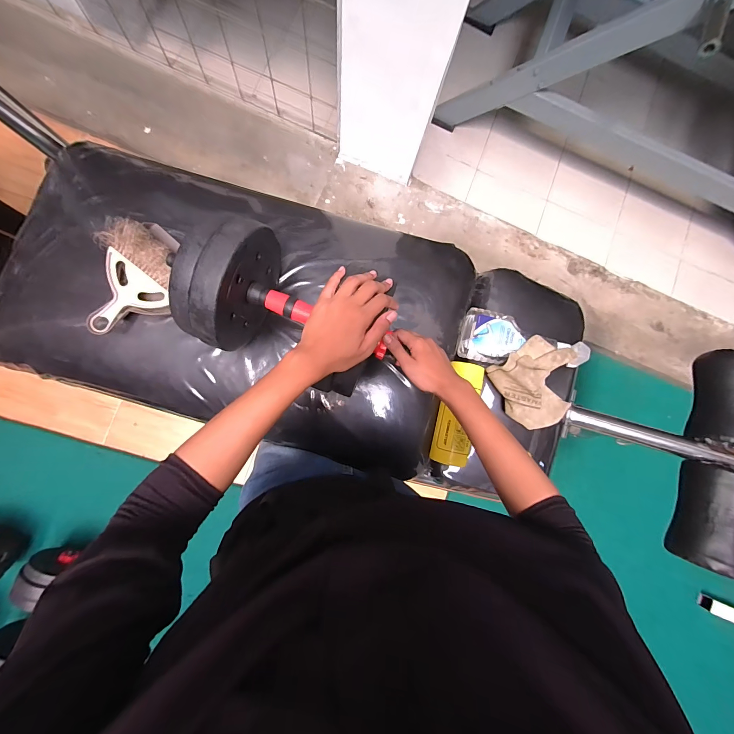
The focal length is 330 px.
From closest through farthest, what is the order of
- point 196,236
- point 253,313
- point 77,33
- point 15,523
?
1. point 196,236
2. point 253,313
3. point 15,523
4. point 77,33

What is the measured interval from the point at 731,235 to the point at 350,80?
200.8 centimetres

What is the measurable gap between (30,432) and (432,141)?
1994 millimetres

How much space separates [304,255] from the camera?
0.598 m

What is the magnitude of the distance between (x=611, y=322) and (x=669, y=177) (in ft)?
3.033

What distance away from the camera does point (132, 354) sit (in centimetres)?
56.2

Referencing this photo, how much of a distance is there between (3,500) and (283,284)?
1.242m

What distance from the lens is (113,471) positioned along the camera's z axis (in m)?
1.108

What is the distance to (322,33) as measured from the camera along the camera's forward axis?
4.531 ft

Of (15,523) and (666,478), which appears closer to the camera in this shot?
(15,523)

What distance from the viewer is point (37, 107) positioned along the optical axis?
3.894 ft

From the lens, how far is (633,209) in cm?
162.8

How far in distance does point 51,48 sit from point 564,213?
2.188 meters

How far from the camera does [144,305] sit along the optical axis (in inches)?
21.42

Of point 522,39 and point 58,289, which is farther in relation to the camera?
point 522,39

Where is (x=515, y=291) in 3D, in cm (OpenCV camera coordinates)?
(30.2, -15.3, 66.2)

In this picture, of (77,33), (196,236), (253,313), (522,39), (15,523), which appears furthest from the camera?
(522,39)

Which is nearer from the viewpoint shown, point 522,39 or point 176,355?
point 176,355

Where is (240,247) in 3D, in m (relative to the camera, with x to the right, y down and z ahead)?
(-0.157, -0.149, 0.405)

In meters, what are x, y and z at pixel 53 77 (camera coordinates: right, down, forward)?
(-1.075, -0.995, 1.119)

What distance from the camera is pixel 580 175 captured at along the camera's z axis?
5.396 ft

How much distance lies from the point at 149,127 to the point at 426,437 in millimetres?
1430

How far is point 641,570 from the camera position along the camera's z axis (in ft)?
4.930
